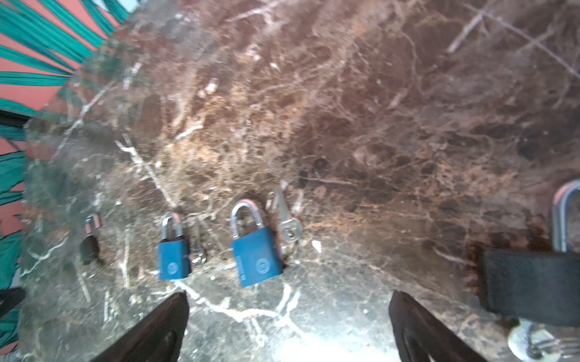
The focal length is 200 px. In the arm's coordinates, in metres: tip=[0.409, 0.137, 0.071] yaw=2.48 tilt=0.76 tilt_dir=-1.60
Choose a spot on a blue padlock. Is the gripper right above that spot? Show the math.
Blue padlock: pixel (258, 261)
Where the gripper would land: (324, 273)
Gap right in the picture ~ -0.046 m
Gap up in the picture ~ 0.006 m
Picture right, in the arm's axes = (cos(yaw), sin(yaw)) = (cos(2.48), sin(2.48)) = (-0.789, 0.614)
Picture up, in the arm's axes = (-sin(yaw), cos(yaw)) = (-0.614, -0.789)
Move = gap right * picture right + gap up * picture up = -0.046 * (-0.789, 0.614) + 0.006 * (-0.614, -0.789) = (0.033, -0.033) m
New position = tip + move = (0.409, 0.137) + (0.033, -0.033) = (0.442, 0.104) m
Distance to move = sqrt(0.033**2 + (-0.033)**2) = 0.047 m
Lined up (within 0.02 m)? 0.047 >= 0.02, so no
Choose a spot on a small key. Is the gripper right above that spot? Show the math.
Small key: pixel (288, 227)
Where the gripper would land: (324, 273)
Gap right in the picture ~ -0.027 m
Gap up in the picture ~ 0.030 m
Picture right, in the arm's axes = (cos(yaw), sin(yaw)) = (cos(2.48), sin(2.48)) = (-0.789, 0.614)
Picture up, in the arm's axes = (-sin(yaw), cos(yaw)) = (-0.614, -0.789)
Move = gap right * picture right + gap up * picture up = -0.027 * (-0.789, 0.614) + 0.030 * (-0.614, -0.789) = (0.003, -0.040) m
New position = tip + move = (0.409, 0.137) + (0.003, -0.040) = (0.412, 0.097) m
Distance to move = sqrt(0.003**2 + (-0.040)**2) = 0.040 m
Lined up (within 0.02 m)? 0.040 >= 0.02, so no
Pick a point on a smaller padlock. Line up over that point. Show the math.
Smaller padlock: pixel (89, 244)
Where the gripper would land: (324, 273)
Gap right in the picture ~ -0.351 m
Gap up in the picture ~ 0.000 m
Picture right, in the arm's axes = (cos(yaw), sin(yaw)) = (cos(2.48), sin(2.48)) = (-0.789, 0.614)
Picture up, in the arm's axes = (-sin(yaw), cos(yaw)) = (-0.614, -0.789)
Move = gap right * picture right + gap up * picture up = -0.351 * (-0.789, 0.614) + 0.000 * (-0.614, -0.789) = (0.277, -0.216) m
New position = tip + move = (0.409, 0.137) + (0.277, -0.216) = (0.686, -0.079) m
Distance to move = sqrt(0.277**2 + (-0.216)**2) = 0.351 m
Lined up to begin with (within 0.02 m)? 0.351 >= 0.02, so no
